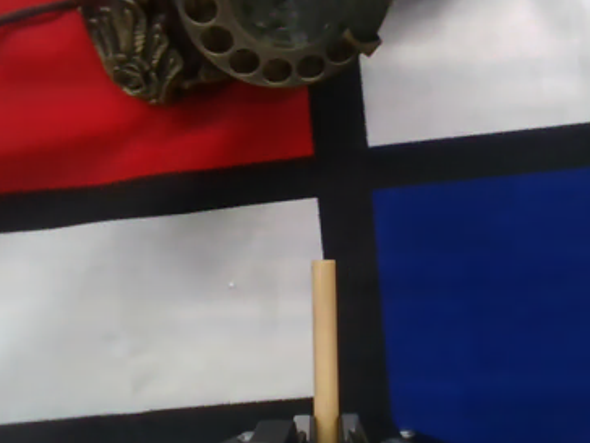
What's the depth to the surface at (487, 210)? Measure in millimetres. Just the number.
346
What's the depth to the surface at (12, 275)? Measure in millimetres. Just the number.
377
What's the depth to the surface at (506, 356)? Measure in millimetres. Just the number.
346
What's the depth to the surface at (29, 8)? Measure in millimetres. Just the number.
369
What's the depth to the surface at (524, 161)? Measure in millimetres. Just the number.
343
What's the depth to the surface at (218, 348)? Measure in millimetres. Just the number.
366
